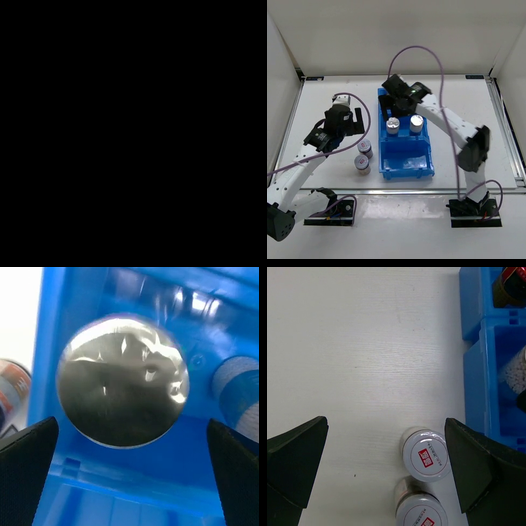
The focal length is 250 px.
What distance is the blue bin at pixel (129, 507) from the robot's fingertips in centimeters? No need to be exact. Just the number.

24

